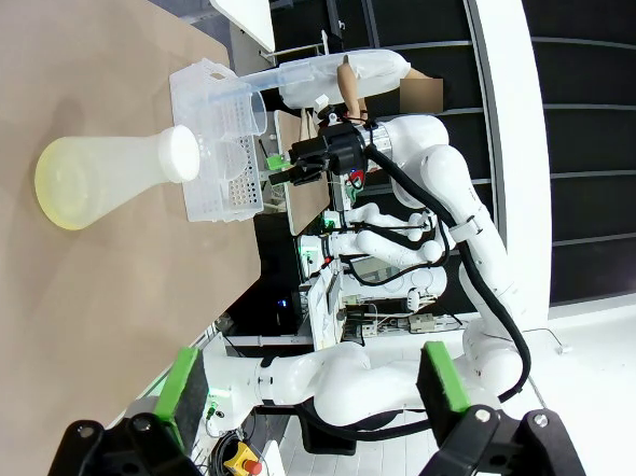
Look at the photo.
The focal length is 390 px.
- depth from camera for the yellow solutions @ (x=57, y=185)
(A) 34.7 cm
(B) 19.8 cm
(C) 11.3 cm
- A
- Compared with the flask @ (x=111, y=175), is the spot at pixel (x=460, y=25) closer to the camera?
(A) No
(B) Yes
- A
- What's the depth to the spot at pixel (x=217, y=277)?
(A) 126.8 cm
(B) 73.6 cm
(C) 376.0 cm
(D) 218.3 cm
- B
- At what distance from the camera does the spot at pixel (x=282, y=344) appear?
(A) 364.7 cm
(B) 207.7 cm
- B
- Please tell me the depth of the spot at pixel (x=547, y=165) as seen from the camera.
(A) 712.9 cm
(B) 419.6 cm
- B
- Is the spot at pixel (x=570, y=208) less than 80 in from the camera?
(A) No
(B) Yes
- A
